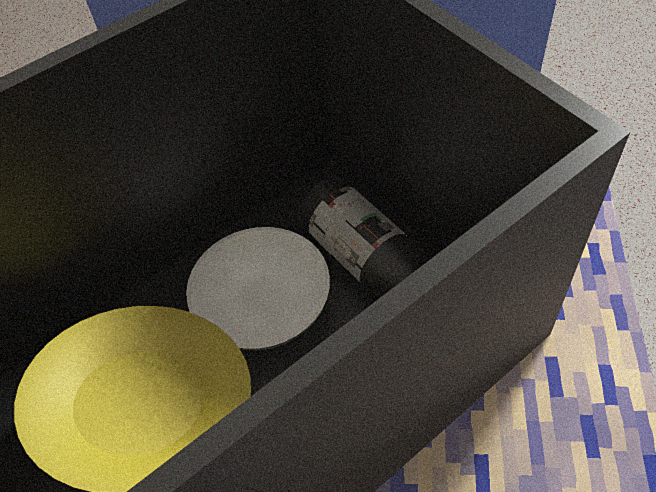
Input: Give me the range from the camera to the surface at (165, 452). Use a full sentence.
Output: The distance between the lens and the surface at (165, 452) is 45.3 cm.
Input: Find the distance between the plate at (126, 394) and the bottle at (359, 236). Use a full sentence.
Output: The vector from the plate at (126, 394) to the bottle at (359, 236) has a length of 19.8 cm.
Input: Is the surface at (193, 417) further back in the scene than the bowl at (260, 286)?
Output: no
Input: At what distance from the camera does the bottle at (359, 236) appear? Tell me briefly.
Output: The bottle at (359, 236) sits 53.5 cm from the camera.
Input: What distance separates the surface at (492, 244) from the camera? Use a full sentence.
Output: In camera coordinates, the surface at (492, 244) has a depth of 32.6 cm.
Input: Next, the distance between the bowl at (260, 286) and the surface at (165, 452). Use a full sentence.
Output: A straight line from the bowl at (260, 286) to the surface at (165, 452) would be 16.0 cm long.
